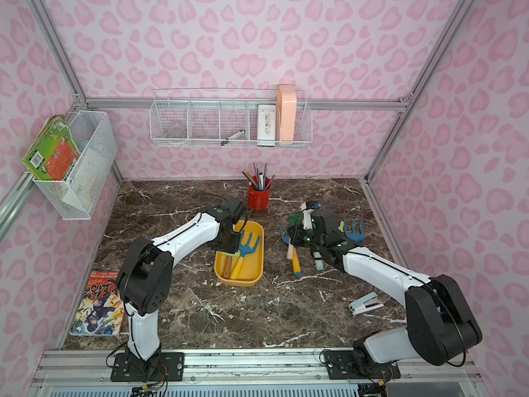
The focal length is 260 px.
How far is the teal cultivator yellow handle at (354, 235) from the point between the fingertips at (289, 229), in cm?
31.4
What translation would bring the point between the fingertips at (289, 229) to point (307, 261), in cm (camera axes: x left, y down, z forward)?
-7.7, 12.2, 4.8
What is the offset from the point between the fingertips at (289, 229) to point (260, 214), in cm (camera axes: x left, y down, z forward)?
8.0, -3.9, 18.9
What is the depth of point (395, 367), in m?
0.740
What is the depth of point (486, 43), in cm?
70.5
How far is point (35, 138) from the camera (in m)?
0.676
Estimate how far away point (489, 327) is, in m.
0.708
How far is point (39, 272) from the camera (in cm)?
77.6
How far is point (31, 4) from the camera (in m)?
0.718
